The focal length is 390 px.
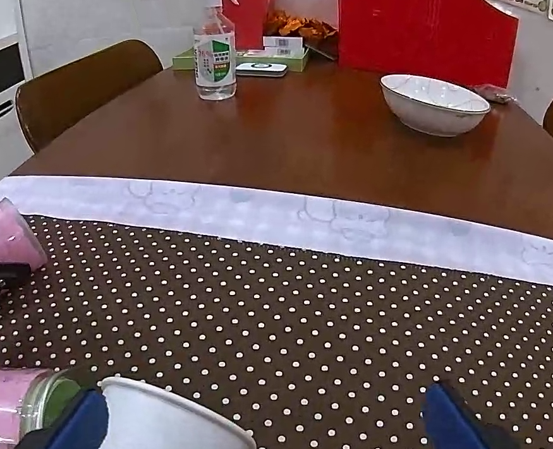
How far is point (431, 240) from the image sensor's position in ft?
1.072

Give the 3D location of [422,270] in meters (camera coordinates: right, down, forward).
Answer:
(0.117, 0.034, 0.295)

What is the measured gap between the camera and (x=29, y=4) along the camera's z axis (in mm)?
984

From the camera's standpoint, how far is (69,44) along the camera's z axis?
1.072m

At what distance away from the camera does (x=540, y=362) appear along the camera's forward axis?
0.711ft

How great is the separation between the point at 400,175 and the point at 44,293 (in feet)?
1.238

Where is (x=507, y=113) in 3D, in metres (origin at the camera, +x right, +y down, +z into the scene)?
(0.487, -0.252, 0.701)

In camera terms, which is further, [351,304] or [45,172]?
[45,172]

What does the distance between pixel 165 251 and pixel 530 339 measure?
0.966 feet

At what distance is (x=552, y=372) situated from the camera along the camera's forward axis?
0.208m

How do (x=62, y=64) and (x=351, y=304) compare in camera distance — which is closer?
(x=351, y=304)

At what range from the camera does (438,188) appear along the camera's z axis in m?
0.406

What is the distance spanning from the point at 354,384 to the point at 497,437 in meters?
0.147

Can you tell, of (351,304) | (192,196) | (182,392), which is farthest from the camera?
(192,196)

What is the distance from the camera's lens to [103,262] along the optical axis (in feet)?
0.972

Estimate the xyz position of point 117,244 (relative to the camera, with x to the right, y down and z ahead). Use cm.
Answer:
(-13.8, 1.4, 31.8)

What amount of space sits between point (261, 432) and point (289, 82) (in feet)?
2.203

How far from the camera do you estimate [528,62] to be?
88.7 cm

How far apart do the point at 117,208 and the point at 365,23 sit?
71.4 cm

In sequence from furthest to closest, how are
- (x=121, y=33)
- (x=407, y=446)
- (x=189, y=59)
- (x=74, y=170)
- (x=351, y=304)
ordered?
(x=121, y=33) → (x=189, y=59) → (x=74, y=170) → (x=351, y=304) → (x=407, y=446)

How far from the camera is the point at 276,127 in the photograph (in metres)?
0.530

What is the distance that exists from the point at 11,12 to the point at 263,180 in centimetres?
130.0

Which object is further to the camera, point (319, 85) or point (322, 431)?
point (319, 85)
